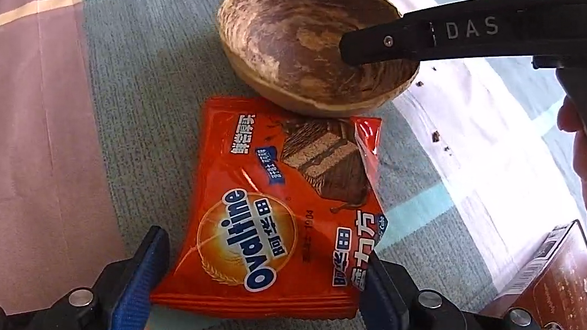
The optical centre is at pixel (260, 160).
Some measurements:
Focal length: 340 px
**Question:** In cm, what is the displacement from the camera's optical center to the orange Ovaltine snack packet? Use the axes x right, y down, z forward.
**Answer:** 0.8, 2.1, 10.3

